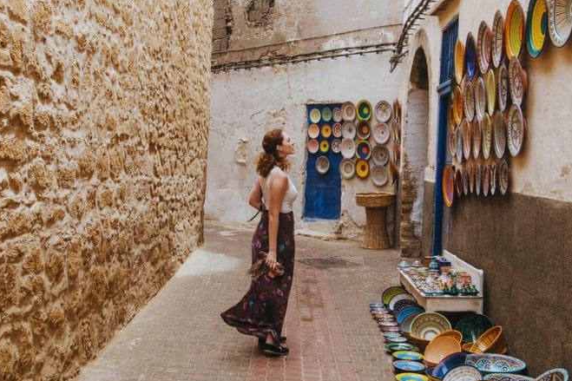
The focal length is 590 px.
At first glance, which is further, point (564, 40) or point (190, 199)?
point (190, 199)

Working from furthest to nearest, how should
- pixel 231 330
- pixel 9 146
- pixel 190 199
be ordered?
pixel 190 199 → pixel 231 330 → pixel 9 146

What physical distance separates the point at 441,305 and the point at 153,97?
3026mm

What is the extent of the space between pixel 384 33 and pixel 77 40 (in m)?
8.09

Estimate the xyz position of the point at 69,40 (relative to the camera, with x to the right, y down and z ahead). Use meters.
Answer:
(-1.21, -0.84, 3.31)

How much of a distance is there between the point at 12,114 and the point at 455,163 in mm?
4310

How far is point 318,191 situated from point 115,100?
24.9 feet

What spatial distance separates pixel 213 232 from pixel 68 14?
26.8 ft

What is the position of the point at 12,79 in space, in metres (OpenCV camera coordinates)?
(-1.21, -0.49, 2.60)

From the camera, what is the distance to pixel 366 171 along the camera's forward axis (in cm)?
1073

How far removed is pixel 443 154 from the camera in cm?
699

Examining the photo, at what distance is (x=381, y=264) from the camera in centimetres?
821

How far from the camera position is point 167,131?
598cm

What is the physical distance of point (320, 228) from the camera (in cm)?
1142

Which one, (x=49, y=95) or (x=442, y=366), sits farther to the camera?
(x=442, y=366)

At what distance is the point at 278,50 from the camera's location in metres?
12.2

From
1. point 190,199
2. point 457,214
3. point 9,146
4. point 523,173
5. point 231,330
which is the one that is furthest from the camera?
point 190,199

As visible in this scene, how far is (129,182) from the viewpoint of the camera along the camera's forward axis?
4.65 meters

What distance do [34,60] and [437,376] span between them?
115 inches

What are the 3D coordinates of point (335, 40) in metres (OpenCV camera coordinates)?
(0.95, -2.88, 11.34)

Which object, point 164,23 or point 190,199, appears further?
point 190,199

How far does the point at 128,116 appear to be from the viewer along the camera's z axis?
14.9ft

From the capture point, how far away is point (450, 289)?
15.4ft
